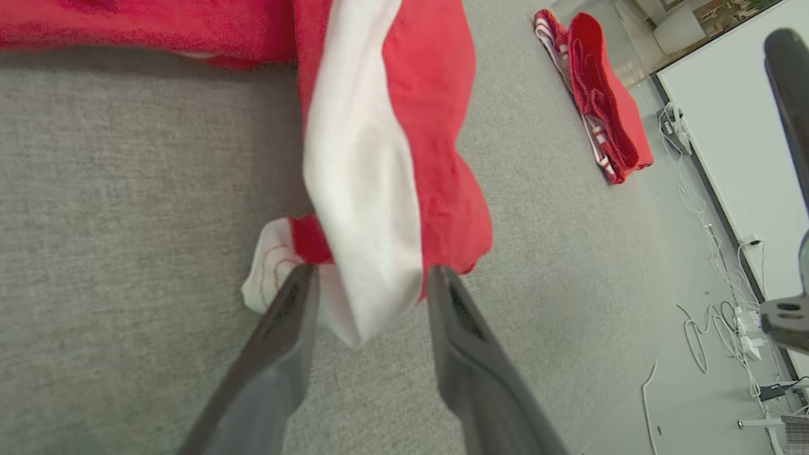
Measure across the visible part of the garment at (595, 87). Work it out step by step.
Physical size ≈ 14.4 cm
Opposite edges: (567, 28), (635, 170)
Size in pixels = √((635 - 567)² + (170 - 28)²) = 157 px
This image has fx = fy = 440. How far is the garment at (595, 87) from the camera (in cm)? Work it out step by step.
Distance from the camera = focal length × physical size / size in pixels = 440 × 14.4 / 157 = 40.4 cm
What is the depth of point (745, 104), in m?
2.943
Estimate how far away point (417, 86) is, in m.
0.125
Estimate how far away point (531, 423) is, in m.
0.068
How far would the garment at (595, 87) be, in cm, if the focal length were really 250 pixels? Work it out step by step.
Distance from the camera = focal length × physical size / size in pixels = 250 × 14.4 / 157 = 22.9 cm
